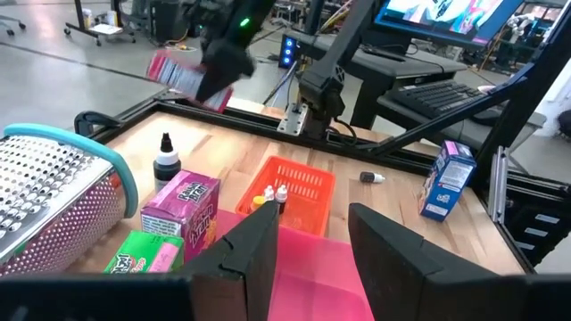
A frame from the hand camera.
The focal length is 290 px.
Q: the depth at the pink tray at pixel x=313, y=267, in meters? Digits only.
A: 0.35
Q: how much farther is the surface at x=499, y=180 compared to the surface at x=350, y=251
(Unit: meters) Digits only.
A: 0.24
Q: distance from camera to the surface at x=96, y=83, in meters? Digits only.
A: 2.77
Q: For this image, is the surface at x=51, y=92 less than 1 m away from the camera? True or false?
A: False
